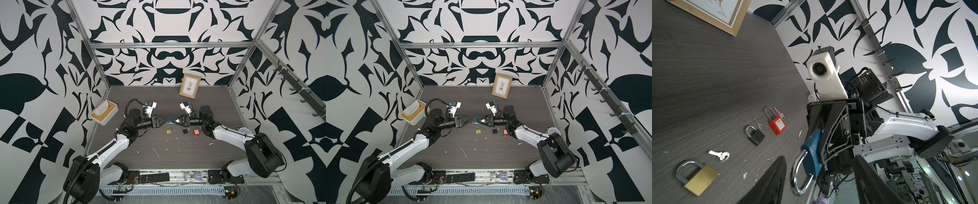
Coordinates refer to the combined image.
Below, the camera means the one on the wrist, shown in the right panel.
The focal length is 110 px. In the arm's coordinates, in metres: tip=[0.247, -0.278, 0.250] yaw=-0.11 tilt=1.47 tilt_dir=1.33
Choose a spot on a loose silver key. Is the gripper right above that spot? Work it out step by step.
Loose silver key: pixel (720, 155)
Spot straight below the gripper: (796, 172)
Offset right in the picture ≈ -0.017 m
Offset up in the picture ≈ 0.076 m
Picture right, in the arm's axes = (cos(yaw), sin(yaw)) = (cos(-0.11), sin(-0.11)) = (0.994, -0.110)
Picture up, in the arm's axes = (-sin(yaw), cos(yaw)) = (0.110, 0.994)
Move = offset right × picture right + offset up × picture up = -0.017 × (0.994, -0.110) + 0.076 × (0.110, 0.994) = (-0.009, 0.077) m
New position = tip + move = (0.247, -0.278) + (-0.009, 0.077) = (0.238, -0.201) m
Length of the move = √((-0.009)² + 0.077²) = 0.078 m
Lined up (within 0.02 m)? 0.078 ≥ 0.02, so no
